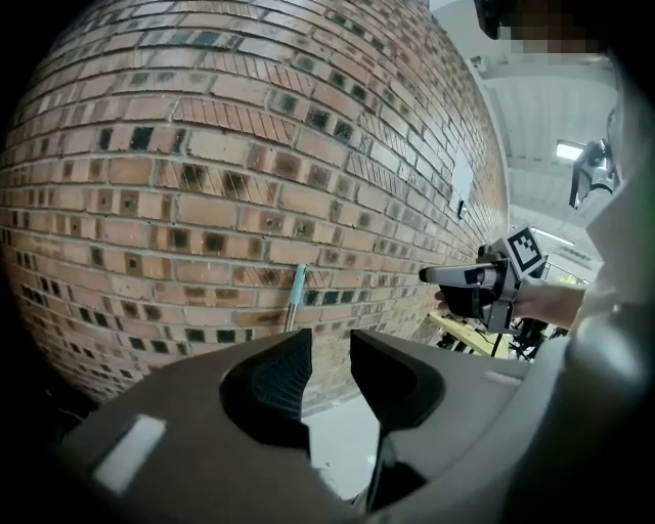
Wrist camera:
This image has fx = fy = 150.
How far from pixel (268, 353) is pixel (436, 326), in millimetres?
1706 millimeters
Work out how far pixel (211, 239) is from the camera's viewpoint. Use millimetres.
258 millimeters
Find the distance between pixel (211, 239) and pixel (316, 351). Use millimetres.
499 millimeters
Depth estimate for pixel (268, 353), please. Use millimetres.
64 millimeters
